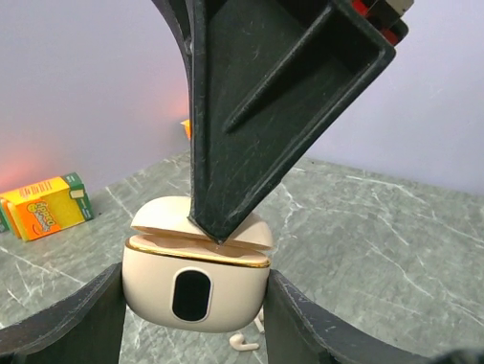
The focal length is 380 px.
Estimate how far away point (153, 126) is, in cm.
83.4
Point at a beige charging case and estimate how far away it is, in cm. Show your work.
Pixel: (195, 278)
Edge pixels: (125, 250), (266, 280)
Size in pixels = sqrt((266 - 125)^2 + (280 - 250)^2) = 144 px
Actual size ≈ 5.0 cm
Depth = focal length * actual size / size in pixels = 380 * 5.0 / 144 = 13.2 cm
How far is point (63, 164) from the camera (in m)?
0.71
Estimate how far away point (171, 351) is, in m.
0.41
